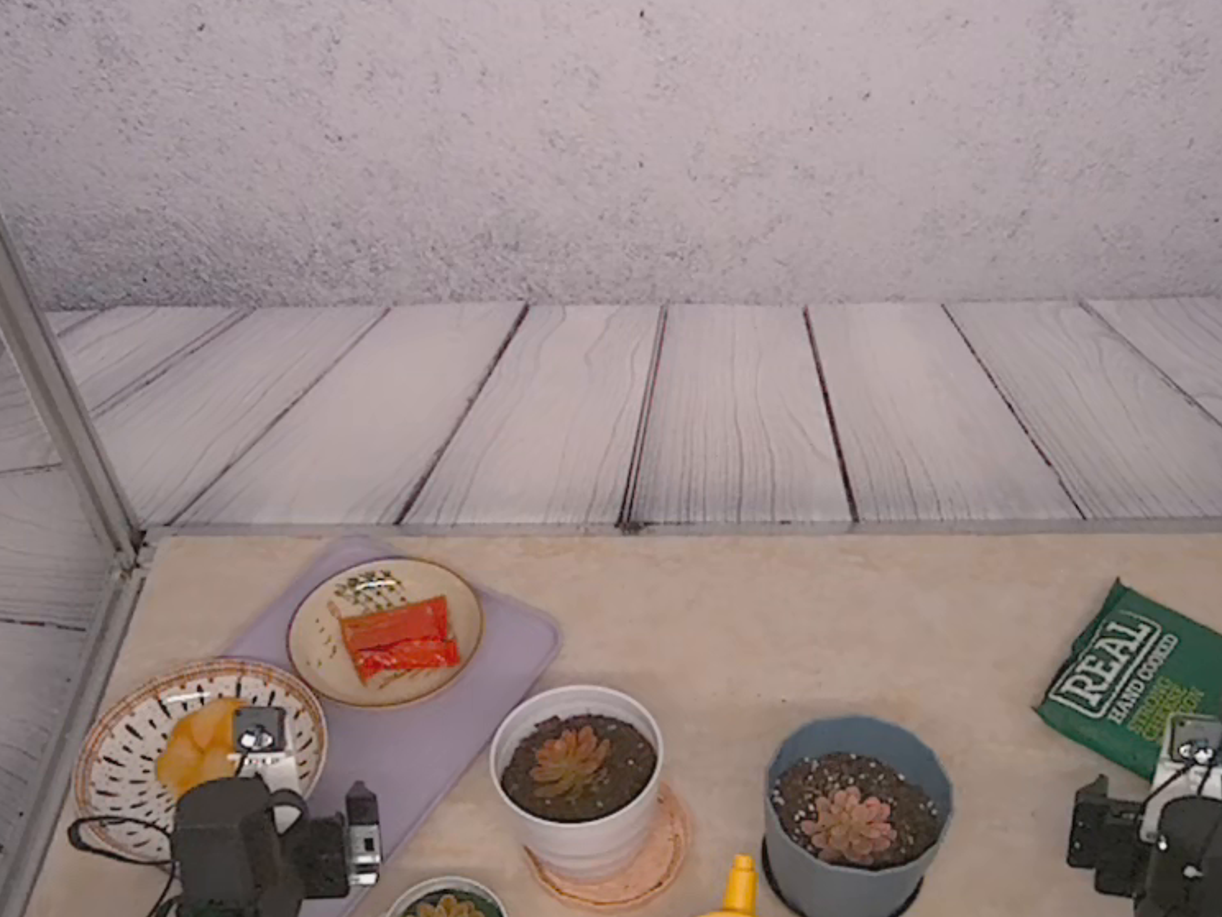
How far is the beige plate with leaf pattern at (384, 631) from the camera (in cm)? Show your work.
Endpoints: (284, 631), (485, 631)
Physical size: about 18.4 cm
Size in the image = 485 - 284 = 201 px
Focal length: about 1240 px
Depth = focal length * physical size / size in the image = 1240 * 18.4 / 201 = 113.5 cm
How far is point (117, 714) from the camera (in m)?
1.05
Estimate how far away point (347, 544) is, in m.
1.23
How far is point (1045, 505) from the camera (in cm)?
125.3
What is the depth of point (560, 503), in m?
1.25
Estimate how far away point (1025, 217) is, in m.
1.02
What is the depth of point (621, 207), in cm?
101.3
